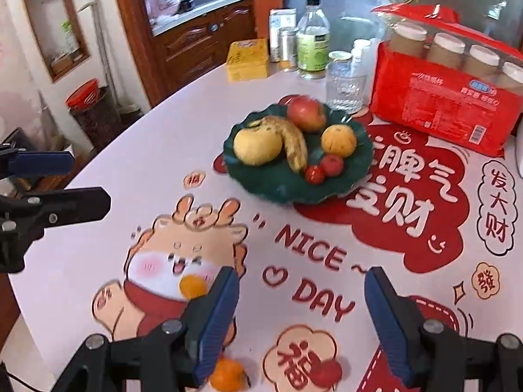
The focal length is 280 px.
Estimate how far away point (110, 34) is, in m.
0.989
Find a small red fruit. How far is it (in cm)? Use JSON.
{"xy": [326, 371], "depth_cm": 25.8}
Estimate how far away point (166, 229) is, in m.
0.374
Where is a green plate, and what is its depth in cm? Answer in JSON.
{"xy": [264, 187], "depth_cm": 40.3}
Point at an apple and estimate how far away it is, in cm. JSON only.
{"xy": [306, 113], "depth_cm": 44.3}
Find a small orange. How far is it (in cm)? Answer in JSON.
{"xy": [228, 376], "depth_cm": 22.6}
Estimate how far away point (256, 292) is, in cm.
31.8
